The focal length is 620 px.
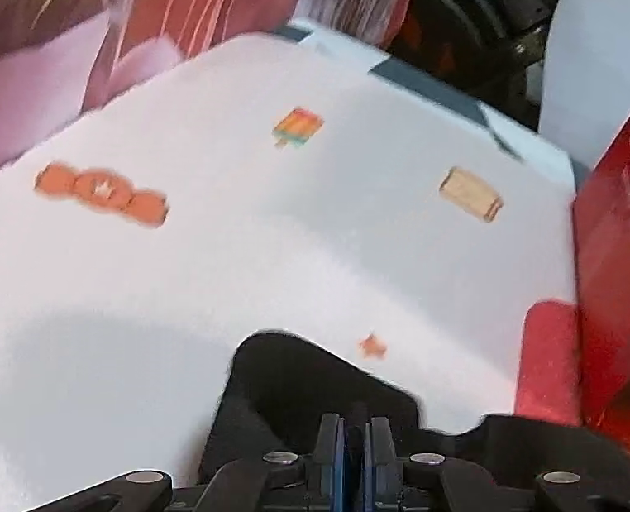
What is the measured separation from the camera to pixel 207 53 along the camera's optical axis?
1.343ft

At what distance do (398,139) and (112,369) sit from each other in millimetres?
266

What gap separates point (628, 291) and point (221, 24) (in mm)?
317

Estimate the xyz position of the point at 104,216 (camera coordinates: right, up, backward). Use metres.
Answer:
(-0.091, 0.018, -0.257)

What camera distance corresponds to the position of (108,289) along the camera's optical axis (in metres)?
0.23

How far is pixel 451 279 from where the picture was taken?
1.009ft

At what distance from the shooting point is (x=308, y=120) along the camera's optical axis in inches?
15.06

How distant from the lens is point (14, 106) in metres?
0.24

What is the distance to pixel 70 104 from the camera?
28.9 cm

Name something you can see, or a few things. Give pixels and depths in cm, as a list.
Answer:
- white tablecloth [115,322]: 21.9 cm

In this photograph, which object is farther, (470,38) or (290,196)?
(470,38)

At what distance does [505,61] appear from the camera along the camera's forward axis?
907 millimetres

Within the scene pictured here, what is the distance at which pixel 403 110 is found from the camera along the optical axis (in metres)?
0.44

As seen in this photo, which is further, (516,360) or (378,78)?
(378,78)

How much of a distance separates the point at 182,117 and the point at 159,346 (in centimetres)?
16.2

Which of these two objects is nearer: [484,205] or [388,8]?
[484,205]

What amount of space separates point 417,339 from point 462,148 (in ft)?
0.69

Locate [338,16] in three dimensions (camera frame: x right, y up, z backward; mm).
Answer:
(23, 261, -638)
